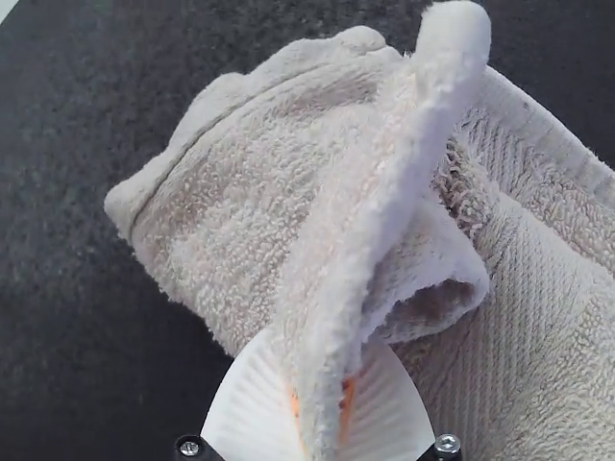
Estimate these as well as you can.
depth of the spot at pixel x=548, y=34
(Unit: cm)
The spot at pixel x=548, y=34 sits 16.2cm from the camera.
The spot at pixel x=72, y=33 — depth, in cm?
The range from the camera to the spot at pixel x=72, y=33 is 25.9cm.
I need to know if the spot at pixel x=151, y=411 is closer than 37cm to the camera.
Yes
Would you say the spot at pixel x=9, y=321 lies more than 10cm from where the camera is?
Yes
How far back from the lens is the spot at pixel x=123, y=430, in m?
The z-distance from the camera to the spot at pixel x=123, y=430 is 0.186m.
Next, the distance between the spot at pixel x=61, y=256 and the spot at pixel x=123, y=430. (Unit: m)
Measured in 3D, the distance from the spot at pixel x=61, y=256 to the spot at pixel x=123, y=430 is 0.085m.
